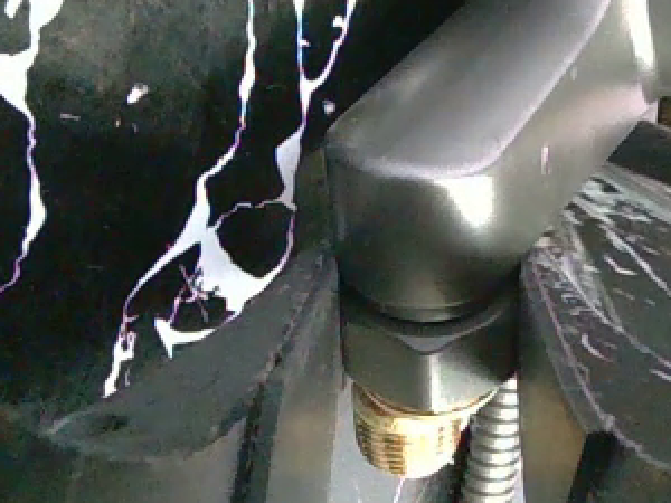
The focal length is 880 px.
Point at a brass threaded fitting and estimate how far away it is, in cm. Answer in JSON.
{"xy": [405, 443], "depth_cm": 15.3}
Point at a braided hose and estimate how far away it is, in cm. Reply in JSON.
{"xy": [490, 477], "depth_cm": 22.0}
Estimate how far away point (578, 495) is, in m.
0.087
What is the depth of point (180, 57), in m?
0.122
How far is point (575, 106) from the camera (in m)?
0.140
